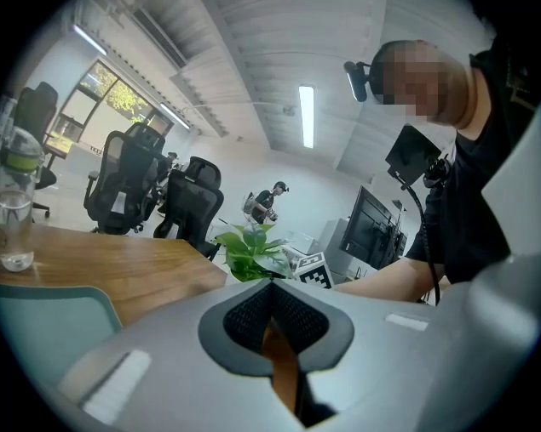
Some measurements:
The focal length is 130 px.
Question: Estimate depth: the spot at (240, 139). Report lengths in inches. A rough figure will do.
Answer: It's 139 inches away.

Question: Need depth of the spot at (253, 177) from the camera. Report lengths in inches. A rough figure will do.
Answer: Estimated at 125 inches.

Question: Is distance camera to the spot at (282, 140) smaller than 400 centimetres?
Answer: Yes.

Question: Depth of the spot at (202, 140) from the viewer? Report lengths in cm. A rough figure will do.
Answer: Somewhere near 386 centimetres.

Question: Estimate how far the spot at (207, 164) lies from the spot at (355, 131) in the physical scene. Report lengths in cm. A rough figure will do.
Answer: roughly 236 centimetres

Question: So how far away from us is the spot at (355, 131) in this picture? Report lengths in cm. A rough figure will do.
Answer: Looks like 171 centimetres.

